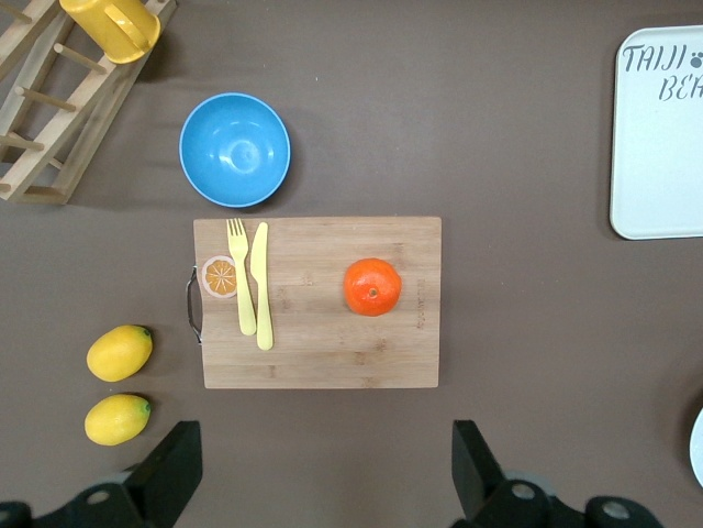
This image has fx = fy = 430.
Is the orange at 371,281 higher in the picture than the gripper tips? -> yes
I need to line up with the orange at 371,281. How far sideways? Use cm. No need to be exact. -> right 3
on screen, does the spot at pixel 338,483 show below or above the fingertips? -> below
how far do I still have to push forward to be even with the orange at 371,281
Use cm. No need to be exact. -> 35
